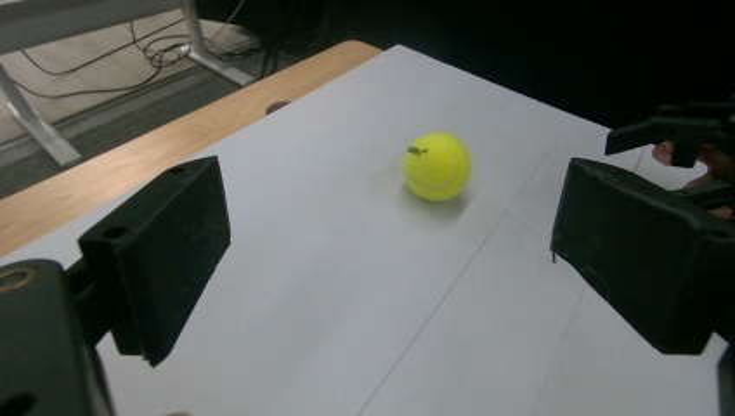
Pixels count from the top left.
Q: Can you see whether the surface at x=106, y=92 or the surface at x=113, y=266 is farther from the camera?
Options: the surface at x=113, y=266 | the surface at x=106, y=92
A: the surface at x=106, y=92
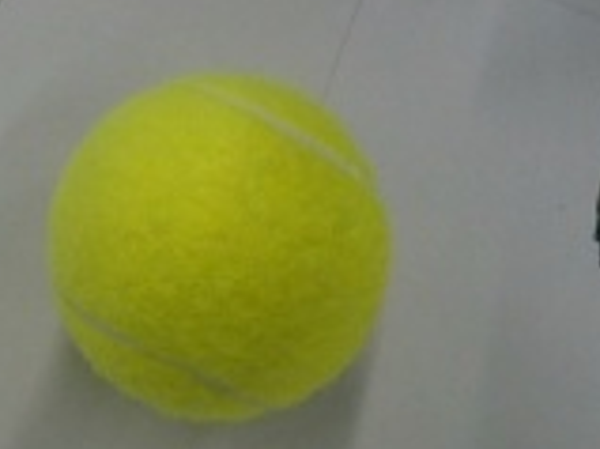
Q: Can you see whether the surface at x=296, y=20 or the surface at x=466, y=413 is farther from the camera?
Options: the surface at x=466, y=413 | the surface at x=296, y=20
A: the surface at x=296, y=20
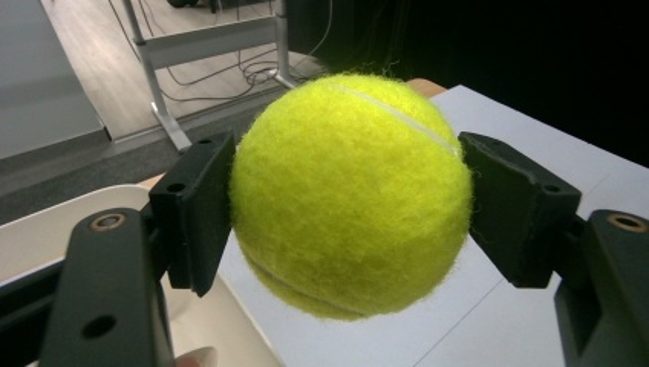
Q: Can you see whether the surface at x=259, y=57 or the surface at x=609, y=205 is farther from the camera?
Options: the surface at x=609, y=205 | the surface at x=259, y=57
A: the surface at x=259, y=57
